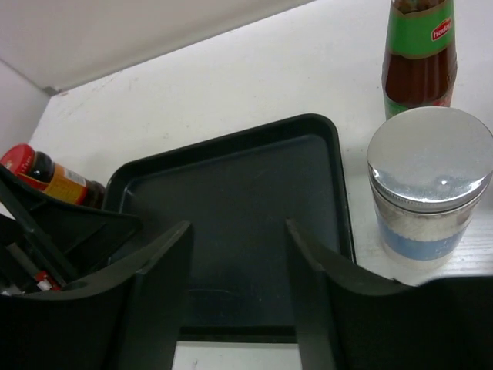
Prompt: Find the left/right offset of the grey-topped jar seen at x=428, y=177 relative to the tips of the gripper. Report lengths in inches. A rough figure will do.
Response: Right 4 in.

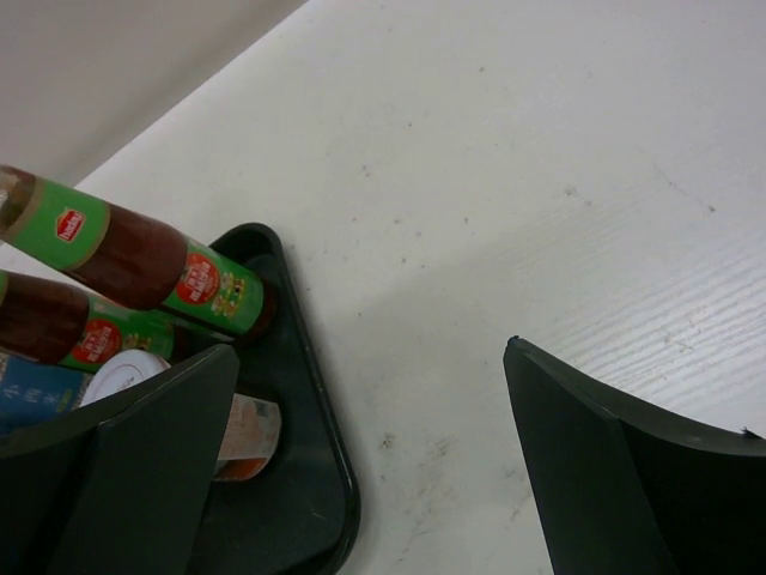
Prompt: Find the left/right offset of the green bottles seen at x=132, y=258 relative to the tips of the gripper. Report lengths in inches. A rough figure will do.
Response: Left 5 in.

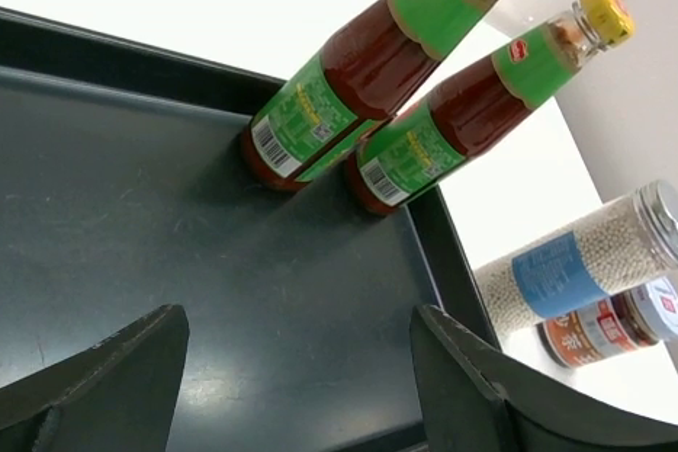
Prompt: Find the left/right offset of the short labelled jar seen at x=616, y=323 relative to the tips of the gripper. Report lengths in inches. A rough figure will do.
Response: Right 9 in.

